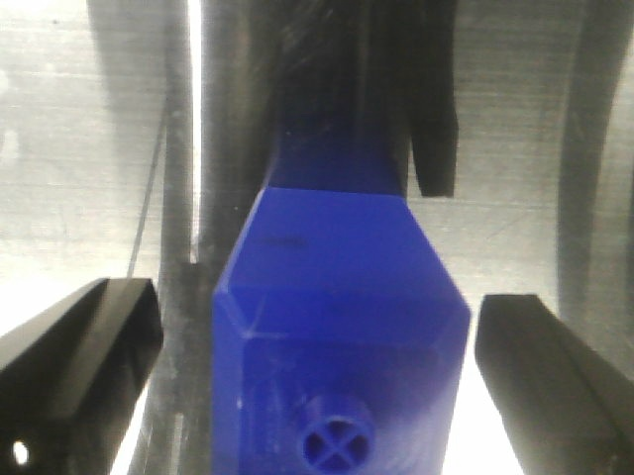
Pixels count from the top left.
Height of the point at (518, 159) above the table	0.0 centimeters.
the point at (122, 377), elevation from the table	8.0 centimeters.
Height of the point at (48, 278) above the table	0.0 centimeters.
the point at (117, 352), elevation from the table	8.0 centimeters.
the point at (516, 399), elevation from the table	8.0 centimeters.
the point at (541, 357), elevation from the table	8.0 centimeters.
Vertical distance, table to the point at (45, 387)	9.4 centimeters.
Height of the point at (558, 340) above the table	7.6 centimeters.
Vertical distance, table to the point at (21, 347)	8.9 centimeters.
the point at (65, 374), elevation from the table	9.0 centimeters.
